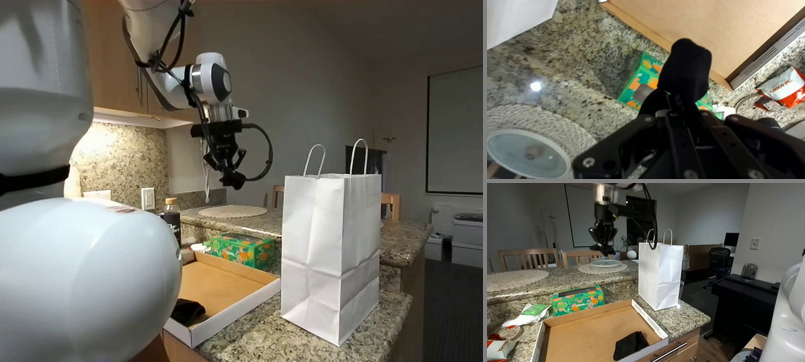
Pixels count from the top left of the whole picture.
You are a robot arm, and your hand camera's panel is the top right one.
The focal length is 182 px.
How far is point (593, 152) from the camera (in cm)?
9.0
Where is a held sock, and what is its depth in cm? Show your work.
Location: (685, 72)
Endpoints: (678, 94), (699, 45)
Apparent size = √((699 − 678)² + (94 − 45)²) = 53 px
Physical size ≈ 4.1 cm
Distance from the camera = focal length × physical size / apparent size = 182 × 4.1 / 53 = 14.1 cm
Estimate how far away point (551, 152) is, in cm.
54.3
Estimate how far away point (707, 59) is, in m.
0.136
